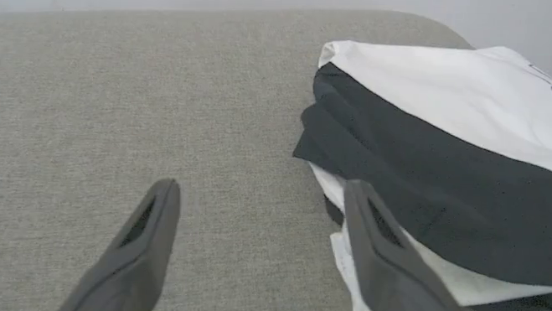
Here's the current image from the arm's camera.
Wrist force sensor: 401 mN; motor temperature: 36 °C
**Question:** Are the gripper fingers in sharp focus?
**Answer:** No, they look blurry.

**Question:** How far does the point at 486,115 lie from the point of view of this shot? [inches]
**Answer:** It's roughly 9.5 inches from the lens.

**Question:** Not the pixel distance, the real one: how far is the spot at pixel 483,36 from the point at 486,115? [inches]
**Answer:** It's about 18.3 inches.

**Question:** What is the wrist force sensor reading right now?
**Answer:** The wrist force sensor reads 401 mN.

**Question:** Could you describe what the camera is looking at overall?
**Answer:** The view shows a flat, grey-brown surface that looks like woven fabric, with a rounded far corner and a pale area beyond it. On the right lies a crumpled heap of black and white cloth. Two blurry dark gripper fingers reach in from the bottom edge.

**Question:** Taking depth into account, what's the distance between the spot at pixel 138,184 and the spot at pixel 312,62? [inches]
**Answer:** Best guess: 6.9 inches.

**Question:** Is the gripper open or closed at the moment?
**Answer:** Open, with a gap between the fingers.

